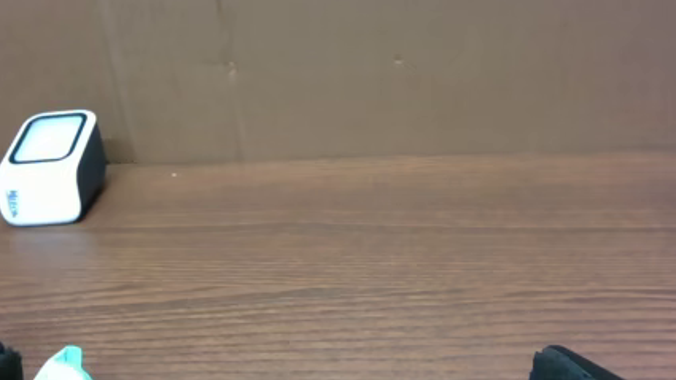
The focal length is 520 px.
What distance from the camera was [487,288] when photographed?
40.5cm

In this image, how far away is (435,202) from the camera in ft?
1.729

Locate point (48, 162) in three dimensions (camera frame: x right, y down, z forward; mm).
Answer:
(-303, -28, 510)

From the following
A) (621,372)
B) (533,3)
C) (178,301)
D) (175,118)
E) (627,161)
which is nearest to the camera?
(621,372)

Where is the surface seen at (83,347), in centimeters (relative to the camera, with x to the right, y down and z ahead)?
(-18.5, 11.5, 36.0)

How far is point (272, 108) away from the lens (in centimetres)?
62.1

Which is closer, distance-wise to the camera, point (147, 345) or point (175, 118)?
point (147, 345)

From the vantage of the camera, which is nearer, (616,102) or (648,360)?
(648,360)

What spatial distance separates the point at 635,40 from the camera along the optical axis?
1.848 feet

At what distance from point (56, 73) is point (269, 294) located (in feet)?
1.424

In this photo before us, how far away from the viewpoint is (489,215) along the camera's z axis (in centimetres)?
50.3

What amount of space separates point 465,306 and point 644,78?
365 mm

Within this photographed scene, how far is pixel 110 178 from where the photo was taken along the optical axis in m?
0.622

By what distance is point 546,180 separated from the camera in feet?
1.842

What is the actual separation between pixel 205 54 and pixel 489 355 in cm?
44.5

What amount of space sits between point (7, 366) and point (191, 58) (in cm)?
55.9

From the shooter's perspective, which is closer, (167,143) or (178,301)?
(178,301)

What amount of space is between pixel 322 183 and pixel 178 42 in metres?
0.238

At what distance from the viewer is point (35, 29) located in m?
0.592

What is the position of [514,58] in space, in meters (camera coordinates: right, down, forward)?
(0.190, -0.144, 0.579)

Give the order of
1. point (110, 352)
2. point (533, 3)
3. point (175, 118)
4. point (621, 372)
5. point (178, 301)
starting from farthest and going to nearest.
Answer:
1. point (175, 118)
2. point (533, 3)
3. point (178, 301)
4. point (110, 352)
5. point (621, 372)

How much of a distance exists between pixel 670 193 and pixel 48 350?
0.565 metres

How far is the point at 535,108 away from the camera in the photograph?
602 millimetres
